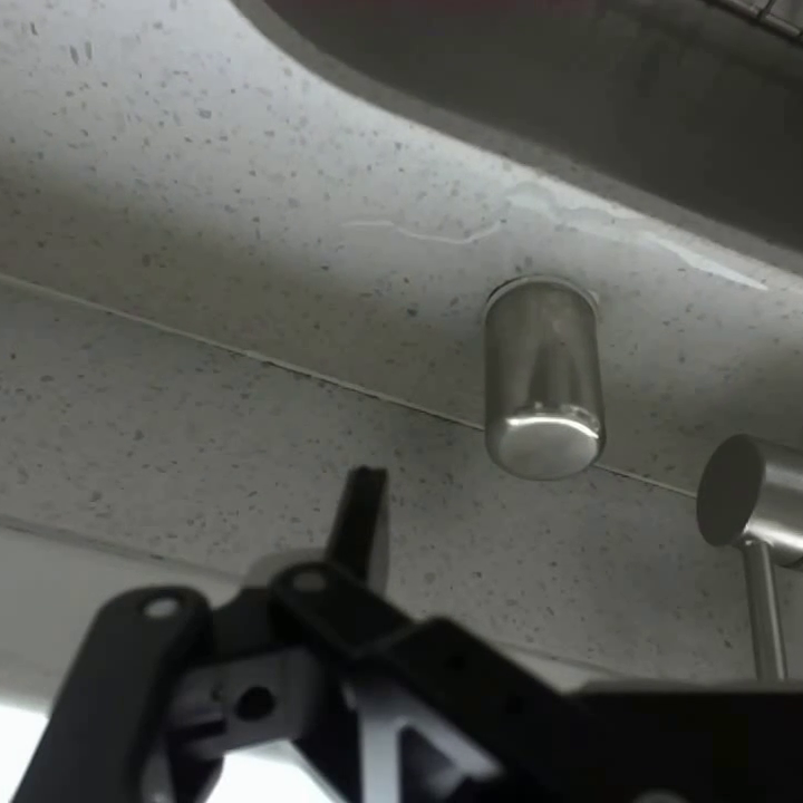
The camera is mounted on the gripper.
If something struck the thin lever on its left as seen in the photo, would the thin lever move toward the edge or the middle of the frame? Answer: the edge
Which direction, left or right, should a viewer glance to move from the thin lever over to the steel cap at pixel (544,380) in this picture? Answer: left
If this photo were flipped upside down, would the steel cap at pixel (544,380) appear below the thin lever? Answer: yes
